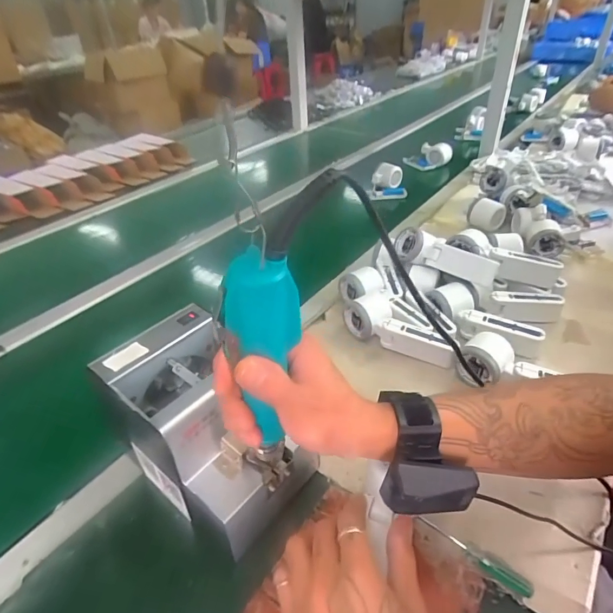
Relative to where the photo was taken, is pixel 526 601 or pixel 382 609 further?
pixel 526 601

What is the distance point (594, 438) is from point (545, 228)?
50.9 cm

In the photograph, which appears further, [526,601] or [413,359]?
[413,359]

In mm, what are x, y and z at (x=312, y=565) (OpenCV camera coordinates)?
(4, 181, 292)

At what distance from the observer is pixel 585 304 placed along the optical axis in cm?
65.9

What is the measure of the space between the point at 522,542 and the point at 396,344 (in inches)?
10.31

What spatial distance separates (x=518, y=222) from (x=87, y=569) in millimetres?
825

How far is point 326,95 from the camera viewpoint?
5.971 feet

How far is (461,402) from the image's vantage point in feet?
1.102

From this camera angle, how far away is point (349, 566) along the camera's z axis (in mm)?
273

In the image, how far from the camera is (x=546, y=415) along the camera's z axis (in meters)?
0.327

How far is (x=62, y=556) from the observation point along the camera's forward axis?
0.376 meters

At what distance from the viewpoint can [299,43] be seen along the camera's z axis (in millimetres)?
1256

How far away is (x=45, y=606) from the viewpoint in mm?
350

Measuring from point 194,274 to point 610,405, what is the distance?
63.6 cm

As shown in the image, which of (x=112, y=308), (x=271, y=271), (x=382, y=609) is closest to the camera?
(x=271, y=271)

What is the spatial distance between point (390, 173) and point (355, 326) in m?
0.558

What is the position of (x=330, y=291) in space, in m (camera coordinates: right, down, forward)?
(0.039, -0.025, 0.682)

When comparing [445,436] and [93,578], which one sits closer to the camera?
[445,436]

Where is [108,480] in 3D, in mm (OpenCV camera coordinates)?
(-208, 183, 439)

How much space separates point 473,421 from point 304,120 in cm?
137.0

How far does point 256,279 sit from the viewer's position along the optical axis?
0.748 ft

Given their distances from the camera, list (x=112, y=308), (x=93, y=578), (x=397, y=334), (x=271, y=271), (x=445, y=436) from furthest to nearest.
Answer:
(x=112, y=308) → (x=397, y=334) → (x=93, y=578) → (x=445, y=436) → (x=271, y=271)
